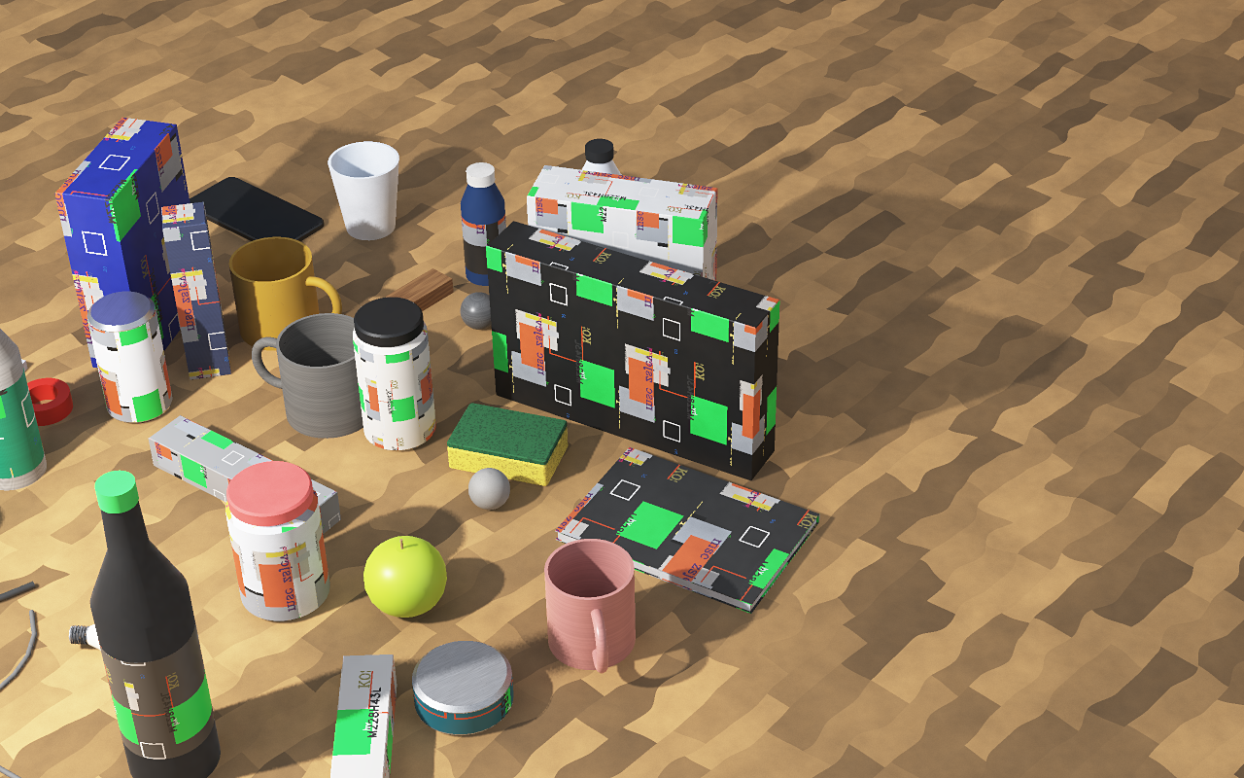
What's the range from the camera to the box at pixel (195,290) in feet?
approx. 6.9 feet
What's the depth of the sponge at pixel (508,443) in this frame in feet?
approx. 6.6 feet
Which of these two is further from the camera: the ball at pixel (489,488), the cup at pixel (366,188)?
the cup
Ranking the surface at (206,601) and the surface at (1102,296) by distance from the camera, which comes out farther?
the surface at (1102,296)
Which of these is closer to the viewer: the surface at (372,272) or the surface at (364,372)?
the surface at (364,372)
